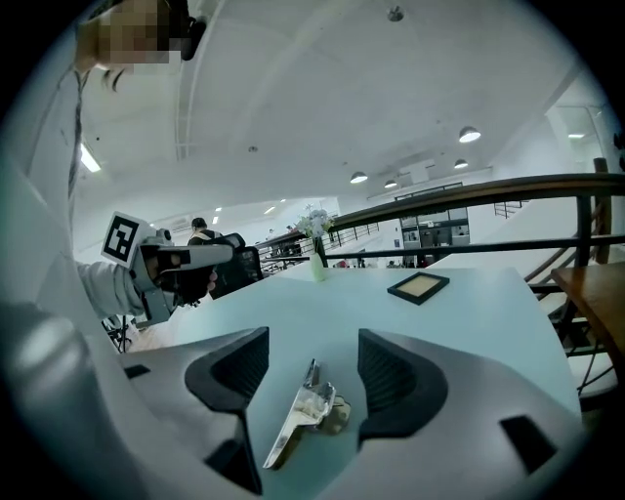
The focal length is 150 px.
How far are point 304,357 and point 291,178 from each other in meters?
3.76

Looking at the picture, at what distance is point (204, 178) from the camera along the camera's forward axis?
2.15 meters

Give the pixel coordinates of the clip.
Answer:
[304,415]

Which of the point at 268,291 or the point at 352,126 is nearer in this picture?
the point at 268,291

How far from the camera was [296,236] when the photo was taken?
113.3 cm

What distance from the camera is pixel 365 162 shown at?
12.725ft

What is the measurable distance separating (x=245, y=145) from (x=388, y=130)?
10.341ft

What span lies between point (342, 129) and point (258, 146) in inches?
68.76

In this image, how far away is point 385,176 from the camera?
4864 mm

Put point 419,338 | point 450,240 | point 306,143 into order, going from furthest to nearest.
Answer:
1. point 450,240
2. point 306,143
3. point 419,338

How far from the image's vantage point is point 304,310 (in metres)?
0.42

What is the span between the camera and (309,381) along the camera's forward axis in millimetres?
181

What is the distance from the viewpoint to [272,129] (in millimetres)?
2022

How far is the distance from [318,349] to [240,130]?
2908 mm

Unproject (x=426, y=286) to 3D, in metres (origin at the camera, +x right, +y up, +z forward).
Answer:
(0.303, -0.088, 0.339)

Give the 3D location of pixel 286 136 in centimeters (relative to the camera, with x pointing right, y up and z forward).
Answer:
(-51.6, 217.3, 225.8)

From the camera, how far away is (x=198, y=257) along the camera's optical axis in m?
0.17

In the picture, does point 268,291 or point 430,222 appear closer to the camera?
point 268,291
